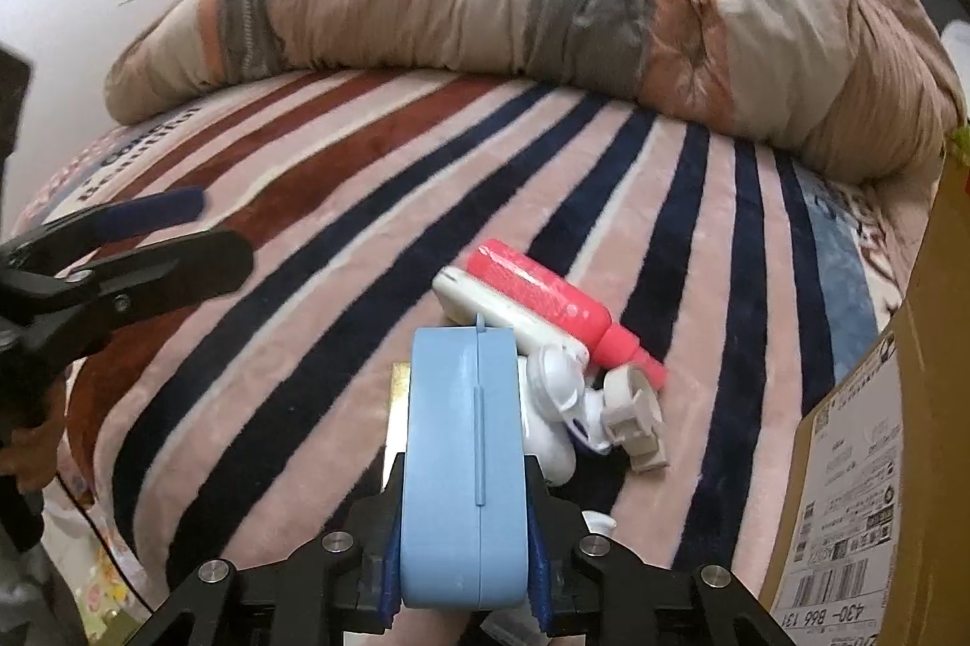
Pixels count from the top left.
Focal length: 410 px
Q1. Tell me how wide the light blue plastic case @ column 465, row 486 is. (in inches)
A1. roughly 1.1 inches

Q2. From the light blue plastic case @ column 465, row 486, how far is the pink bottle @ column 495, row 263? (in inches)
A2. roughly 5.7 inches

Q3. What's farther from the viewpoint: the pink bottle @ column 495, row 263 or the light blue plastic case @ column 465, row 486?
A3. the pink bottle

